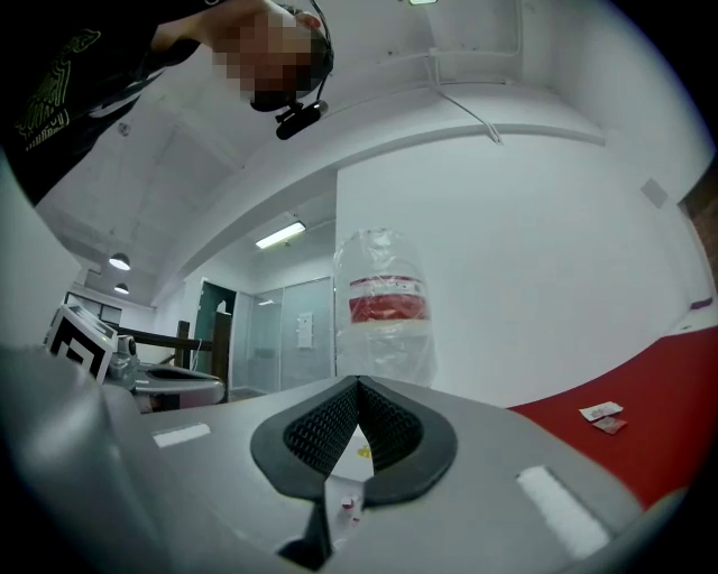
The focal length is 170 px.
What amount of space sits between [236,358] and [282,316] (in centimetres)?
157.5

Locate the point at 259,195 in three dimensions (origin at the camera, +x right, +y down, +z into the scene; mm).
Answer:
(-887, -839, 1253)

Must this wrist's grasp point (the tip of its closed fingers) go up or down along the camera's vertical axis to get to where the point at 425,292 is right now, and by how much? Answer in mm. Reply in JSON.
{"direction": "up", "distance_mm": 49}

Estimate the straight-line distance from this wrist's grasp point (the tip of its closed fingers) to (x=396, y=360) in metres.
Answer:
0.230

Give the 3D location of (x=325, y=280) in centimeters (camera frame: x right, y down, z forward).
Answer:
(-63.1, -17.4, 308.1)

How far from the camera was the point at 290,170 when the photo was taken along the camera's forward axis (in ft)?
3.855

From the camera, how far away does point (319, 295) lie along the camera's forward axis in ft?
9.979

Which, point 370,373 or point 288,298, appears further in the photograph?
point 288,298

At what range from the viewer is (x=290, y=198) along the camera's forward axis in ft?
3.971

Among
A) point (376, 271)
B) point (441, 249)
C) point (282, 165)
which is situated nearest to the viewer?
point (376, 271)

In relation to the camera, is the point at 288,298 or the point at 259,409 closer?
the point at 259,409

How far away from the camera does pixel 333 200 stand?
7.956 ft

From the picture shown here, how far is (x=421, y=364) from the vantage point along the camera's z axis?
1.030 ft

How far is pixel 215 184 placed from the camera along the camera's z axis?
6.804ft

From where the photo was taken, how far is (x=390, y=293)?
0.350 metres

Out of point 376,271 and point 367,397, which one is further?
point 376,271

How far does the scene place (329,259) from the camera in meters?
3.162

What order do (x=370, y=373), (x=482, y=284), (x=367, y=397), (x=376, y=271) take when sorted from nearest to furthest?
(x=367, y=397) → (x=370, y=373) → (x=376, y=271) → (x=482, y=284)

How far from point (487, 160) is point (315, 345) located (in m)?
3.063

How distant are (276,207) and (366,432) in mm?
1603

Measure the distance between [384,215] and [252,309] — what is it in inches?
159.61

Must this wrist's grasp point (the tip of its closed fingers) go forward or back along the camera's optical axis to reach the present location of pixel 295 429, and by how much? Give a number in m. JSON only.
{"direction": "back", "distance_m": 0.051}

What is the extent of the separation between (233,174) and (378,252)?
3107mm

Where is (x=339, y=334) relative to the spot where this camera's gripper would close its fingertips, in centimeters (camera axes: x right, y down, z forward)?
(-4.3, 5.5, 29.3)

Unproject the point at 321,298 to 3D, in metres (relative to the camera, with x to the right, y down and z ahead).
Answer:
(-0.698, 0.155, 3.005)

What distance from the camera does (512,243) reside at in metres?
0.506

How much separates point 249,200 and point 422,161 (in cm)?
149.5
